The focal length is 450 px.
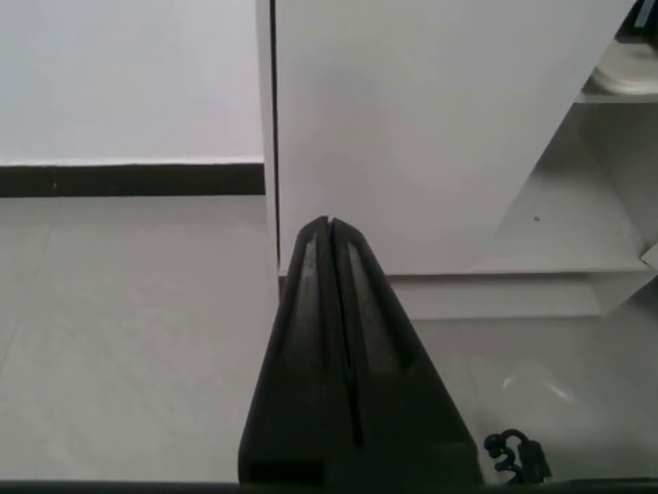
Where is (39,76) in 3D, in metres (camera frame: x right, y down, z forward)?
(-0.439, -0.259, 0.631)

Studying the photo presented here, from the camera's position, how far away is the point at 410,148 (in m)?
0.438

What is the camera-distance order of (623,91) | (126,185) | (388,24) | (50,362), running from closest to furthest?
1. (388,24)
2. (623,91)
3. (50,362)
4. (126,185)

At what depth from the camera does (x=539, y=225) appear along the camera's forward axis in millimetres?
665

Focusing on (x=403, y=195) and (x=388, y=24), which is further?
(x=403, y=195)

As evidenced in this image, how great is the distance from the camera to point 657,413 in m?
0.681

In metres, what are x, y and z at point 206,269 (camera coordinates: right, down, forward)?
(-0.211, 0.039, 0.739)

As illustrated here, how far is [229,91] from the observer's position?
68.6cm

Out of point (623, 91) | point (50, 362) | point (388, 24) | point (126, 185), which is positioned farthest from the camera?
point (126, 185)

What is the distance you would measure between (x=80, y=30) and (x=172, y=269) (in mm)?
379

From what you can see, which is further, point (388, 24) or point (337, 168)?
point (337, 168)

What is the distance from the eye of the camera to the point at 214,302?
27.79 inches

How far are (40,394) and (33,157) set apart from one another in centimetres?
41.0

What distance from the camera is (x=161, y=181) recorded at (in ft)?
2.607

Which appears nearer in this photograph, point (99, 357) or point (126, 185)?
point (99, 357)

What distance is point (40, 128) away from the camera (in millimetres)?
696

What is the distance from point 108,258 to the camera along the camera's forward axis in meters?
0.732

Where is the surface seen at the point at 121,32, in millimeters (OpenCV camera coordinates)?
(-293, -302, 599)

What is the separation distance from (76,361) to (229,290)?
0.254 metres

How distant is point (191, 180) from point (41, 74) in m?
0.281

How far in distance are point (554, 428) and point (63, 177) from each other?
899 millimetres

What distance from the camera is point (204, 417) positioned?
0.603 m

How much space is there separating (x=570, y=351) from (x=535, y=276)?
0.428ft
